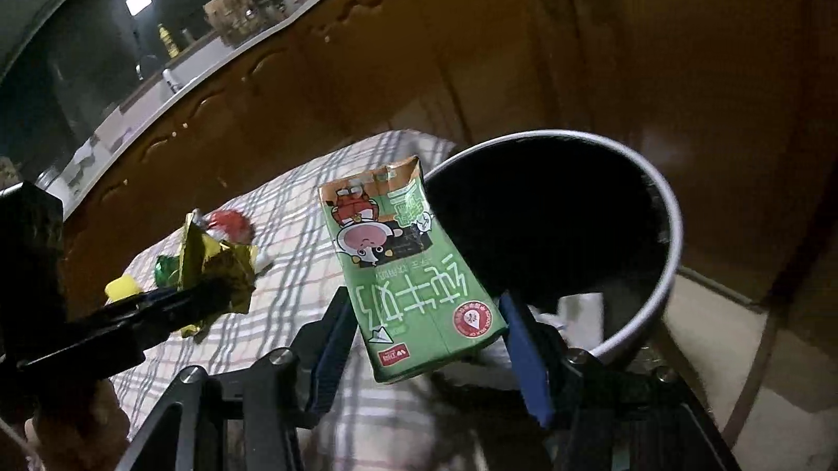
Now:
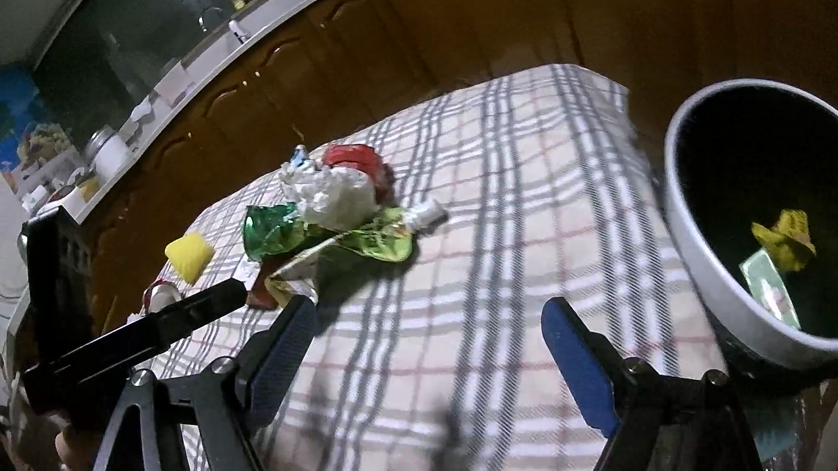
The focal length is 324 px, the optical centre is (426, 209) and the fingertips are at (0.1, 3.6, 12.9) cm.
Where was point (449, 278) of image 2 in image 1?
[263, 305]
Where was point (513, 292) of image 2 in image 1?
[291, 313]
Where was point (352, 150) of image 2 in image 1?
[226, 215]
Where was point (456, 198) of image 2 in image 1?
[282, 251]
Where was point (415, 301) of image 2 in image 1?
[246, 319]
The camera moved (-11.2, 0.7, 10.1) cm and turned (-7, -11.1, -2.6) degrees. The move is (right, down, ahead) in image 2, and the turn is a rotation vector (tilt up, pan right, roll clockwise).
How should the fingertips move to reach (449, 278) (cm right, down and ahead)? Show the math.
Match in image 1: (263, 305)
Lens distortion: too large to triangulate
Depth by eye ≈ 19.2 cm
Right of the camera = (x - centre x) * depth / focal length = (449 - 426) * 19.2 / 324 = 1.4 cm
Down from the camera = (y - centre y) * depth / focal length = (278 - 209) * 19.2 / 324 = 4.1 cm
From the fingertips = (right, down, depth) - fingertips = (1.4, 4.1, 19.2) - (0.1, 3.6, 12.9) = (1.3, 0.5, 6.3) cm
Is that point where the fingertips would close? no
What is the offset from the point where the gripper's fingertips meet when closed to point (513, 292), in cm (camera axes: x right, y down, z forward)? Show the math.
Match in image 1: (291, 313)
Lens distortion: too large to triangulate
Depth by eye ≈ 16.8 cm
Right of the camera ≈ 4.7 cm
Down from the camera ≈ 4.5 cm
From the fingertips = (right, down, depth) - fingertips = (4.7, 4.5, 16.8) - (0.1, 3.6, 12.9) = (4.6, 0.9, 3.9) cm
Is that point where the fingertips would close? no
